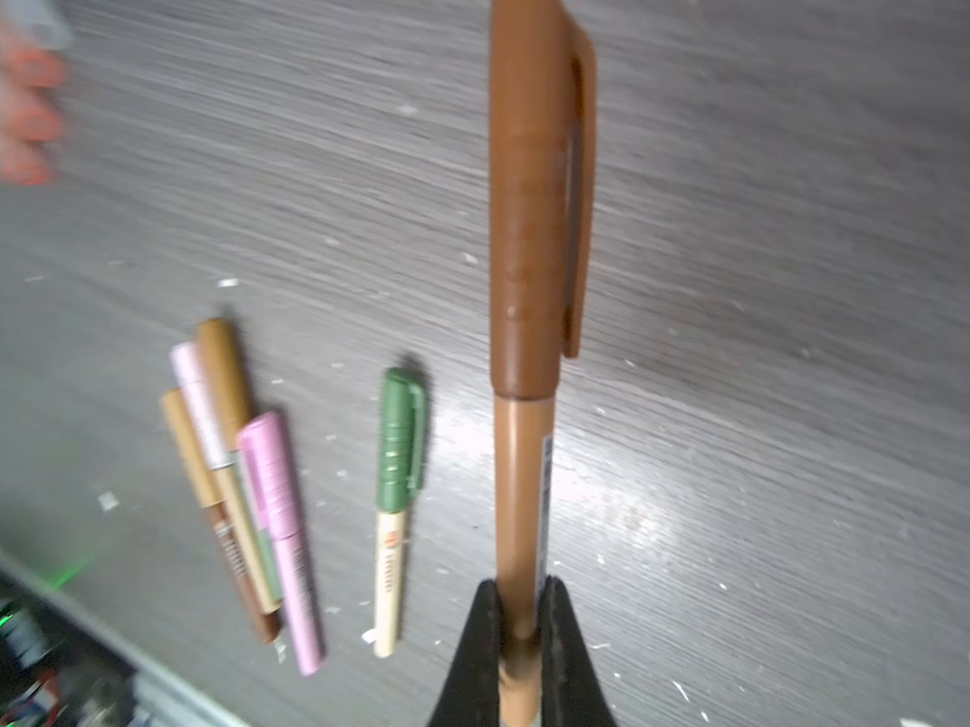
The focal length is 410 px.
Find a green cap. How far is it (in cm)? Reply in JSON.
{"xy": [402, 400], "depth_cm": 16.3}
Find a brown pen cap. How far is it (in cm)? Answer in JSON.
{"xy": [216, 331], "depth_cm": 18.9}
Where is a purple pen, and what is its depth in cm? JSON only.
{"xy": [264, 435], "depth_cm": 18.8}
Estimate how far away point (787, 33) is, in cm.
11.4
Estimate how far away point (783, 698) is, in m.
0.155
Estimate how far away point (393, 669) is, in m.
0.215
